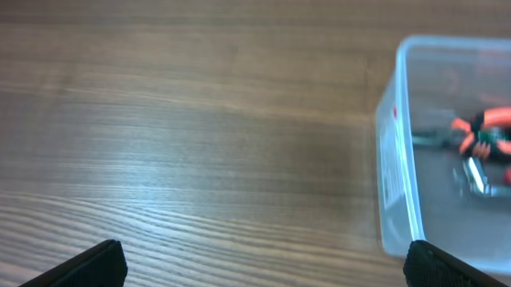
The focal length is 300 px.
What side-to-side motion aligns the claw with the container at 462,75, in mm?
186 mm to the right.
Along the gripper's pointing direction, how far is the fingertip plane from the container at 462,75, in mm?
215 mm.
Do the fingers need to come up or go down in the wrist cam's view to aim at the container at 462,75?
Up.
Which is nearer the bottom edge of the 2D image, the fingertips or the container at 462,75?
The fingertips.
